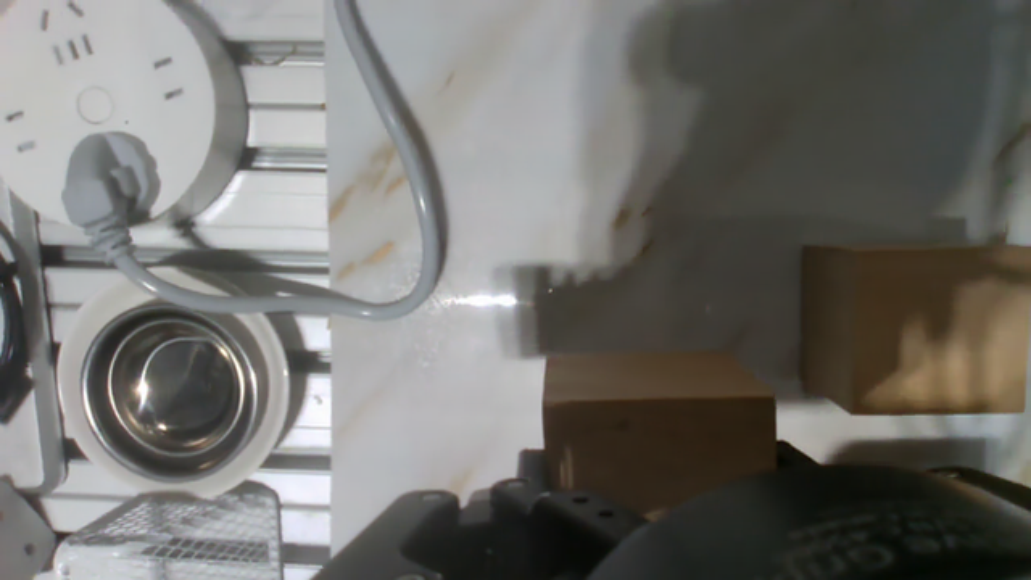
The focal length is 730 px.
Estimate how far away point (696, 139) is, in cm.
30.8
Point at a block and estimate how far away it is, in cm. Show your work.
Pixel: (661, 419)
Endpoints: (545, 436), (775, 431)
Size in the image = √((775 − 545)² + (436 − 431)²) = 230 px
Real size ≈ 5.0 cm
Distance from the camera = focal length × real size ÷ size in the image = 730 × 5.0 ÷ 230 = 15.9 cm
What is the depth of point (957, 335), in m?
0.253
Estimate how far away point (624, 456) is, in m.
0.161
